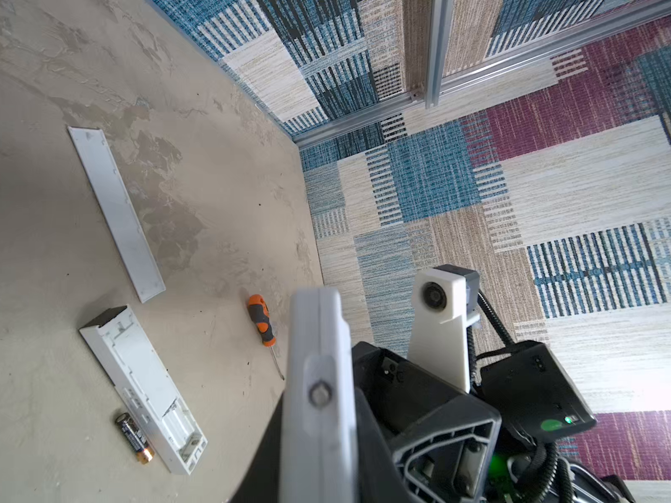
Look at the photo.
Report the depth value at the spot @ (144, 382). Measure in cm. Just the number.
22.2

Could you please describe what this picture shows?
A robot's gripper and nearby equipment are seen over a worn beige surface holding a screwdriver, a battery and white plastic parts, with a colourful patchwork-patterned covering beside it.

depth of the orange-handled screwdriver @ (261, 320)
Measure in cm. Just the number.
41.4

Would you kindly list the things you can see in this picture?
There is a screwdriver, a battery, a long white cover, an open white casing, a patterned floor covering, a metal frame and some robot parts with cables.

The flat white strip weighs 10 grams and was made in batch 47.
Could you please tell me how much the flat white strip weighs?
The flat white strip weighs 10 grams.

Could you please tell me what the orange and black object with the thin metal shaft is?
A screwdriver

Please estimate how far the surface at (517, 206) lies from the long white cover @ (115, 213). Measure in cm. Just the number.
78.3

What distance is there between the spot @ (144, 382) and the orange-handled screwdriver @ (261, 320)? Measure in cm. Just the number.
19.7

